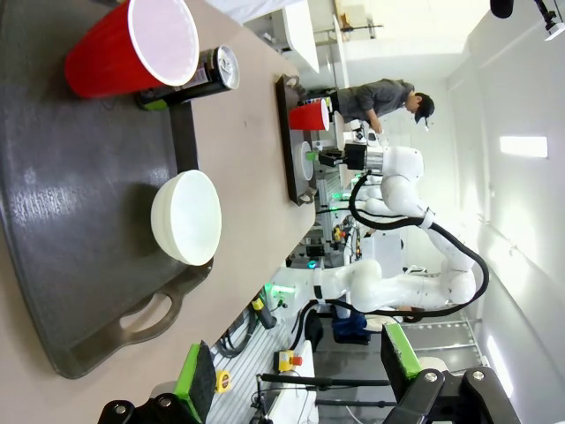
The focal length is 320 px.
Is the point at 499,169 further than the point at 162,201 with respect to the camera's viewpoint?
Yes

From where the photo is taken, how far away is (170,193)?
324 millimetres

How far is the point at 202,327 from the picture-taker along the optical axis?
0.481 metres

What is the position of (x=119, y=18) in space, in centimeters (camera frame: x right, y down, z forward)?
(-11.4, -14.6, 18.2)

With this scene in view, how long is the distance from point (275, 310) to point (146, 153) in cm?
83.7

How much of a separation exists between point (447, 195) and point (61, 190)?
5009mm

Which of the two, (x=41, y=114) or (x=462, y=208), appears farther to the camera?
(x=462, y=208)

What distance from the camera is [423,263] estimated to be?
13.844ft

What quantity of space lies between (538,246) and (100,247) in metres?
3.449

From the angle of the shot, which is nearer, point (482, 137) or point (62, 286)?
point (62, 286)

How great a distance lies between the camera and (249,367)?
93.9 cm

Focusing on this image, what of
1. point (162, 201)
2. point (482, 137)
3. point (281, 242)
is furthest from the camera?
point (482, 137)

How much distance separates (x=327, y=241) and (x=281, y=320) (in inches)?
72.95

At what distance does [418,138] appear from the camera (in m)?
4.353

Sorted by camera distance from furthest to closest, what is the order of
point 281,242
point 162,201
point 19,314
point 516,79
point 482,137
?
point 482,137 > point 516,79 > point 281,242 > point 162,201 > point 19,314

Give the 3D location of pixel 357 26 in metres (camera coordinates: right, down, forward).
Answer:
(1.079, -2.538, 3.623)

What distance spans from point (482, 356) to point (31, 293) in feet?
16.150

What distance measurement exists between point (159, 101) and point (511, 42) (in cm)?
367.6

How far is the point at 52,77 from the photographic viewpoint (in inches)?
9.01

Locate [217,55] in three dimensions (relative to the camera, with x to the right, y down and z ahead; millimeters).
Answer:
(-65, -182, 322)

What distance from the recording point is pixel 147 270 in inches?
14.38

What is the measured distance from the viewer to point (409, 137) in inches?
172.80

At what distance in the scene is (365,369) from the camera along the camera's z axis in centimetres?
382.1
